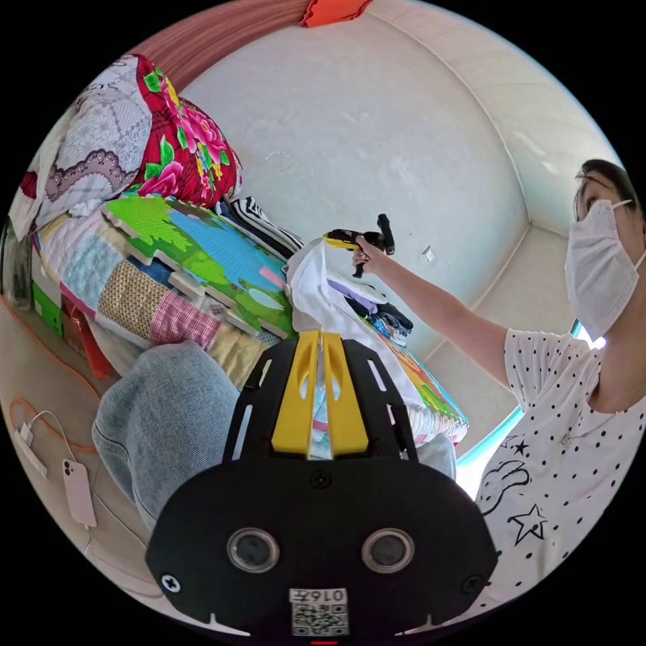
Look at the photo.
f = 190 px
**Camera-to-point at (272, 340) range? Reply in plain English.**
Somewhere near 273 millimetres.

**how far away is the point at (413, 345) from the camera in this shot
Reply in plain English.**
I'd say 1972 millimetres.

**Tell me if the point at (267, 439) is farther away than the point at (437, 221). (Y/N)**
N

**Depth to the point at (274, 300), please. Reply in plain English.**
About 340 millimetres.

